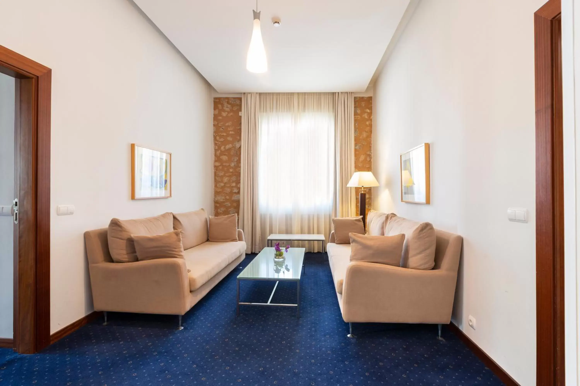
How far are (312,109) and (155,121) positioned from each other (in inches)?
112

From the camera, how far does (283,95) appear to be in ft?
18.0

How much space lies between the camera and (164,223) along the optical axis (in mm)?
3422

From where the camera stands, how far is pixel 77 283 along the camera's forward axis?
2.46m

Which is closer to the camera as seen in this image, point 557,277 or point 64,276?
point 557,277

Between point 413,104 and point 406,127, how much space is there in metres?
0.31

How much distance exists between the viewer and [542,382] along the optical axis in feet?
4.83

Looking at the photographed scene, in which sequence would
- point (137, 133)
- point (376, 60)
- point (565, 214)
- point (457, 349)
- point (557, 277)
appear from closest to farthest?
point (565, 214) < point (557, 277) < point (457, 349) < point (137, 133) < point (376, 60)

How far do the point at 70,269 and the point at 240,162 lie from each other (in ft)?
11.6

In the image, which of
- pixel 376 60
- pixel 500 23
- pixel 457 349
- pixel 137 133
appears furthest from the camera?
pixel 376 60

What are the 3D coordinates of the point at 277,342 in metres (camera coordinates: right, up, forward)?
(-0.10, -1.15, 2.27)

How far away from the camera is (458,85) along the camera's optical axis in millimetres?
2301

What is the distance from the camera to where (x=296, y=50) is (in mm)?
3773

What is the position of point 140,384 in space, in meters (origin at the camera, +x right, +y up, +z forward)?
(-0.89, -1.15, 1.77)

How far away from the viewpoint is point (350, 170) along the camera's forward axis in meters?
5.36

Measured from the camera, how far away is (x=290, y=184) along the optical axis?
17.9ft

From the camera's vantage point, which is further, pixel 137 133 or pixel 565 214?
pixel 137 133

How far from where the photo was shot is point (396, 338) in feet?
7.64

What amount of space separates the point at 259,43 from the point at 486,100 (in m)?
1.62

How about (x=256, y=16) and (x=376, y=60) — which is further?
(x=376, y=60)

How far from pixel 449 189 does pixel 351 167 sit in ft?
9.64

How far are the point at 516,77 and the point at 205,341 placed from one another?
2.71 meters

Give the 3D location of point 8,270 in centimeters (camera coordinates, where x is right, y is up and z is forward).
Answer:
(-208, -57, 219)
